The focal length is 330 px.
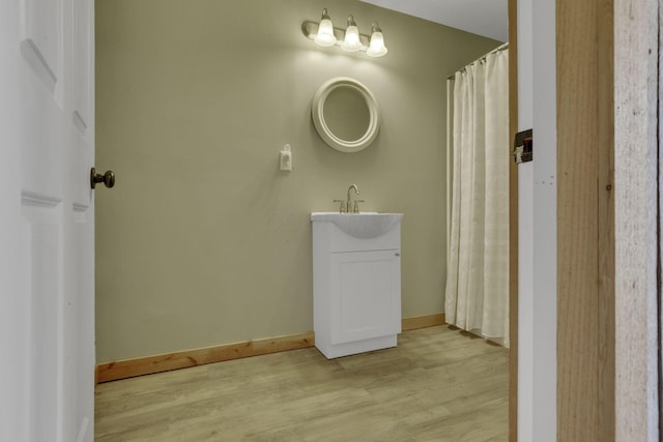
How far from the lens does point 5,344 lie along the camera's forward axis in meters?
0.39

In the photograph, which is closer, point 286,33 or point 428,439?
point 428,439

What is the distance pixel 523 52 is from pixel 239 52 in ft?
5.97

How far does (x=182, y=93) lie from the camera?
1.94 meters

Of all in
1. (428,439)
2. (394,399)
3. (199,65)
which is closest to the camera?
(428,439)

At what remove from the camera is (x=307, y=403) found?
1544 millimetres

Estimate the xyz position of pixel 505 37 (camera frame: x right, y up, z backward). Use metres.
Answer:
(1.49, 1.57, -2.84)

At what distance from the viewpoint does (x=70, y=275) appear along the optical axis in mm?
736

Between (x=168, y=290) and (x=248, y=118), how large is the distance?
1142mm

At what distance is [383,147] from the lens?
2506 mm

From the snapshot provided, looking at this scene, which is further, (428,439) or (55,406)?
(428,439)

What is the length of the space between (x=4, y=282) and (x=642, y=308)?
2.29 feet

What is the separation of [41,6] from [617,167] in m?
0.85

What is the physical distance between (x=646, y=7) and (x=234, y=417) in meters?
1.70

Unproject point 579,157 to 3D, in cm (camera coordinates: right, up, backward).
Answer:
(29, 7, -39)

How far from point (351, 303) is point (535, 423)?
1.43 meters

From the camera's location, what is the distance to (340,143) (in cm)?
231

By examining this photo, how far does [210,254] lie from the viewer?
6.59 ft

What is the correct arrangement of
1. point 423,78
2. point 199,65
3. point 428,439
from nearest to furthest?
point 428,439, point 199,65, point 423,78

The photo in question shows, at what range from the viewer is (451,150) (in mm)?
2701

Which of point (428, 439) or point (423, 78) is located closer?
point (428, 439)

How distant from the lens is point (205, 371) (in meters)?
1.88

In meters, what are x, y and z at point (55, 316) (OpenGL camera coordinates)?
(-0.52, -0.18, -0.62)
